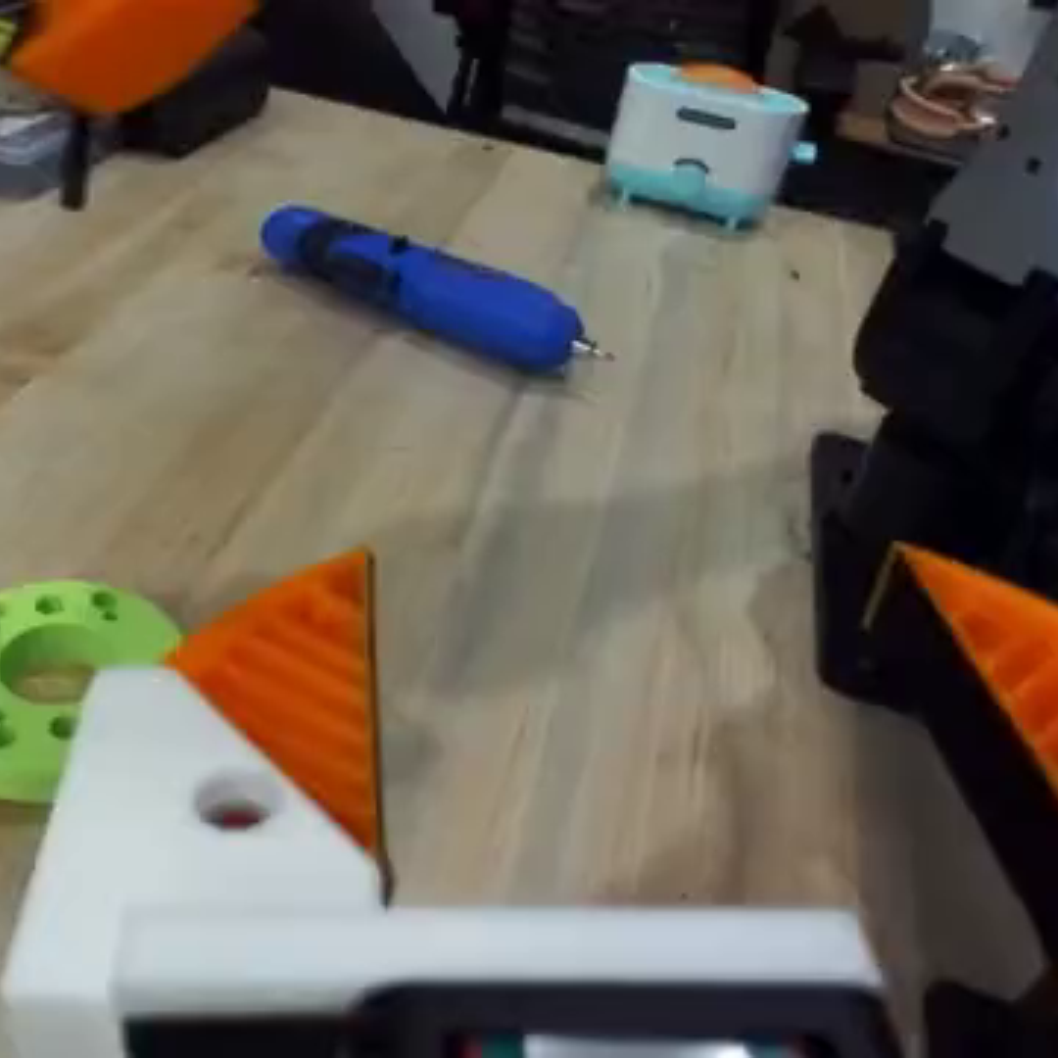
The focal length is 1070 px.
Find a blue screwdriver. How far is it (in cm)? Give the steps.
Position in the image: (418, 286)
Opposite edges: (262, 221), (595, 355)
Size in the image = √((595 − 262)² + (355 − 221)²) = 359 px
Physical size ≈ 21.3 cm
Distance from the camera = focal length × physical size ÷ size in the image = 1070 × 21.3 ÷ 359 = 63.5 cm
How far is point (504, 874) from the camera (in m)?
0.335
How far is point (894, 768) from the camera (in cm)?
39.4
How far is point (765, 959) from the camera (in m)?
0.101
